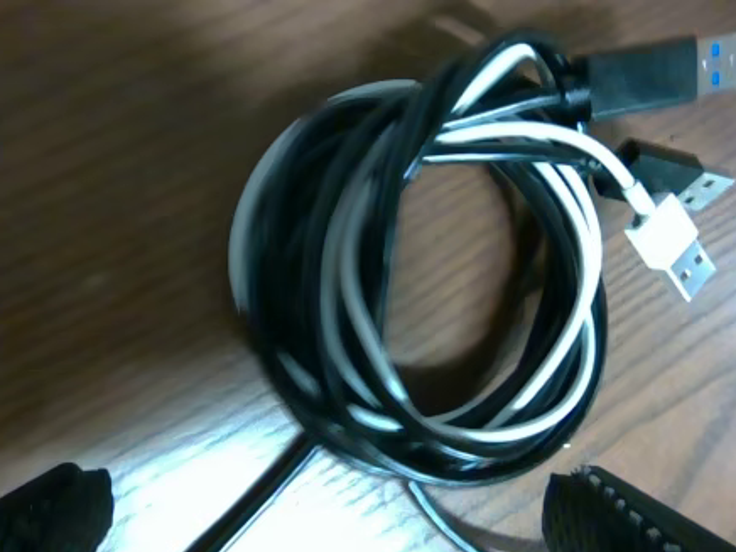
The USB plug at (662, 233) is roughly 1.4 cm across.
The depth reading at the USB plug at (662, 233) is 13.1 cm.
